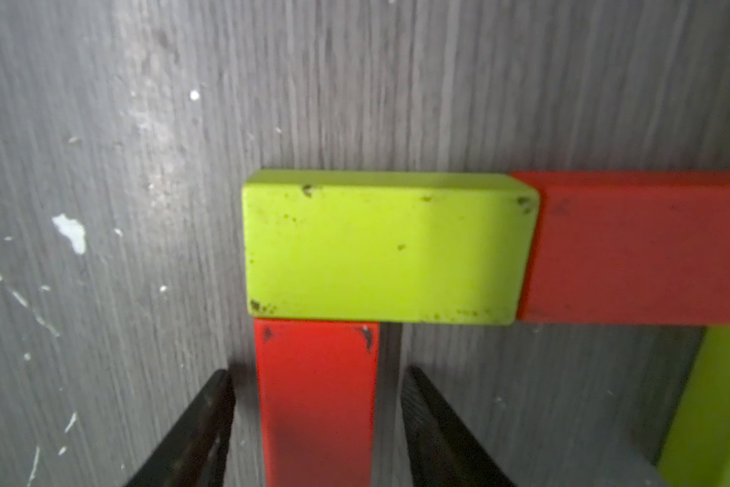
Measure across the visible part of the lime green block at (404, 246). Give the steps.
Actual size ≈ 5.6 cm
Opposite edges: (245, 244), (528, 249)
Size in the image = √((528 − 245)² + (249 − 244)²) = 283 px
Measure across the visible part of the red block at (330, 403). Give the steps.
Actual size ≈ 2.8 cm
Opposite edges: (260, 403), (373, 403)
Size in the image = 373 − 260 = 113 px
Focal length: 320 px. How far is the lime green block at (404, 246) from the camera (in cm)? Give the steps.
Depth = focal length × actual size ÷ size in the image = 320 × 5.6 ÷ 283 = 6.3 cm
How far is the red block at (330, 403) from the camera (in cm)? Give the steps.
Depth = focal length × actual size ÷ size in the image = 320 × 2.8 ÷ 113 = 7.9 cm
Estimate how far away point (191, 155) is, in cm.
8.1
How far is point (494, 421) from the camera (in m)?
0.097
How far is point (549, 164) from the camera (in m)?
0.077
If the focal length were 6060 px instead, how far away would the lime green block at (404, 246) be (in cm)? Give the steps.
Depth = focal length × actual size ÷ size in the image = 6060 × 5.6 ÷ 283 = 119.9 cm
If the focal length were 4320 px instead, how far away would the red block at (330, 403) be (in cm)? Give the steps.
Depth = focal length × actual size ÷ size in the image = 4320 × 2.8 ÷ 113 = 107.0 cm
